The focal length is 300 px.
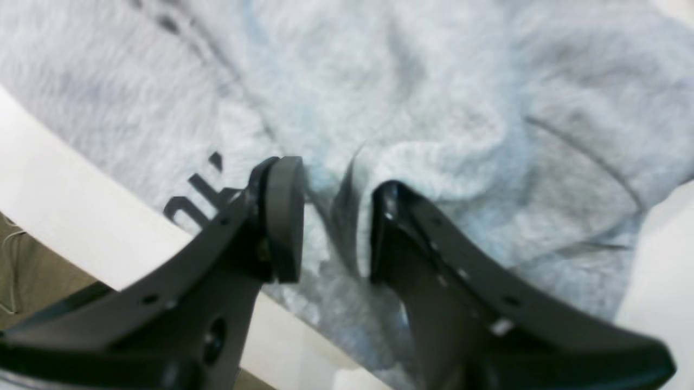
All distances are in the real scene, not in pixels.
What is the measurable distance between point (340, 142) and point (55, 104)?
0.426 feet

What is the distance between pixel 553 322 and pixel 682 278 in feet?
0.503

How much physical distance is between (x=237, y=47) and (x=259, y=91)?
0.019m

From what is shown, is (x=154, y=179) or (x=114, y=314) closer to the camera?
(x=114, y=314)

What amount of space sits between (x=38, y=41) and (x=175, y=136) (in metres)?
0.075

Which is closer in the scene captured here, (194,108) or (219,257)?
(219,257)

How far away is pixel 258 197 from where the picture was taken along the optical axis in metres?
0.085

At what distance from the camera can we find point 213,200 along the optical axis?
0.127 meters

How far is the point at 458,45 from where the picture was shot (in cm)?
11.0

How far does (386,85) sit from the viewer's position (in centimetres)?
11.3

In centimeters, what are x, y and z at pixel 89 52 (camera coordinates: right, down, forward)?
(-11.2, -6.2, 12.7)

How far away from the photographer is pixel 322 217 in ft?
0.381

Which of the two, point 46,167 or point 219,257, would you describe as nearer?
point 219,257

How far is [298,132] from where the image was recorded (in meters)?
0.116

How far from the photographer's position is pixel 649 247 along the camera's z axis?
13.6 cm

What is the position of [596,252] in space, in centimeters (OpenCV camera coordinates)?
(9.3, 2.1, 11.0)

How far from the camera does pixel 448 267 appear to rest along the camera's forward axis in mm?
64

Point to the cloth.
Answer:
[434,108]

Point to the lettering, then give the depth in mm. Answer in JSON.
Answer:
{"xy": [205, 187], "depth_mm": 127}
